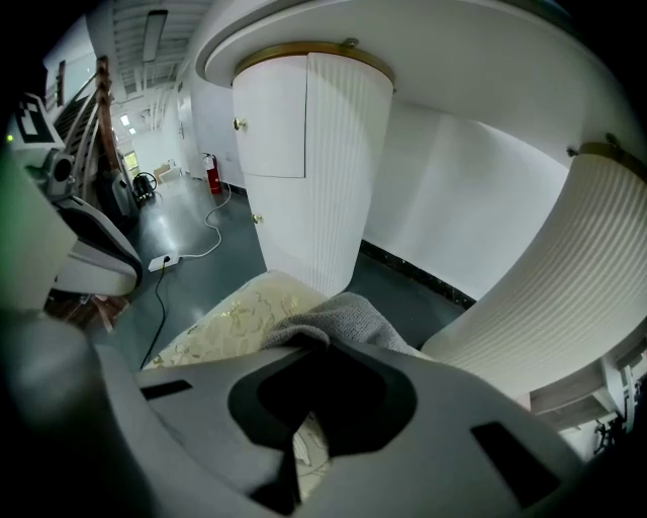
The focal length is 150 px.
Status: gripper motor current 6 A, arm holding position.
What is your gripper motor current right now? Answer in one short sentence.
My gripper motor current is 6 A.
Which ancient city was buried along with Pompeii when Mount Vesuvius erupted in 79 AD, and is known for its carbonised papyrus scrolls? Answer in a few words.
Herculaneum
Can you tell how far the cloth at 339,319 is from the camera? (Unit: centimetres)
11.6 cm
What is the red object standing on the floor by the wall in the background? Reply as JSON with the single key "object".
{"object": "fire extinguisher"}
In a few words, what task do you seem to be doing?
Handling a grey cloth
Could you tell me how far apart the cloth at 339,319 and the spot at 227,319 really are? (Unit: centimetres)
10.0 cm
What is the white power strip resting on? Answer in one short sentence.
The white power strip is resting on the floor.
